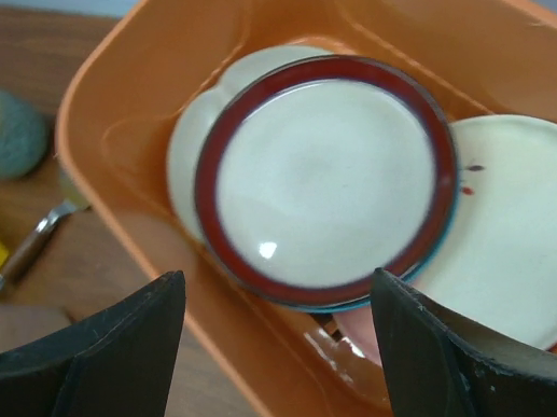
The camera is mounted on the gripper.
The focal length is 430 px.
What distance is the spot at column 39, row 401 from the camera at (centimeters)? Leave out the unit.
5.9
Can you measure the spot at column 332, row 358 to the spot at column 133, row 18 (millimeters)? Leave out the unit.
324
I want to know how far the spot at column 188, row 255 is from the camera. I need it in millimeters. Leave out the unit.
349
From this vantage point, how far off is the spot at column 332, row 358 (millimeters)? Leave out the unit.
362
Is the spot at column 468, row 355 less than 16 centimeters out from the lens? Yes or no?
yes
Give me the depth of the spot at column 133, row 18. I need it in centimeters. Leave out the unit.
34.0
